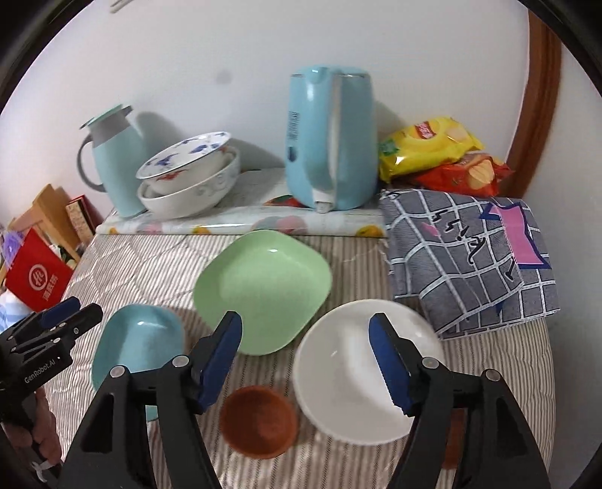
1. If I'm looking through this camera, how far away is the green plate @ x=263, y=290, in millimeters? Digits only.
273
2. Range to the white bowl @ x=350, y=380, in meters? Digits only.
0.189
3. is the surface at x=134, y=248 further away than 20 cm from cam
yes
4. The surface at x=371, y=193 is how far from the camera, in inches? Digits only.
13.1
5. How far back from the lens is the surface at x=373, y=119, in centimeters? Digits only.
26.4
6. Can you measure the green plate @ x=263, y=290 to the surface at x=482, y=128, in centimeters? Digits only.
50.8
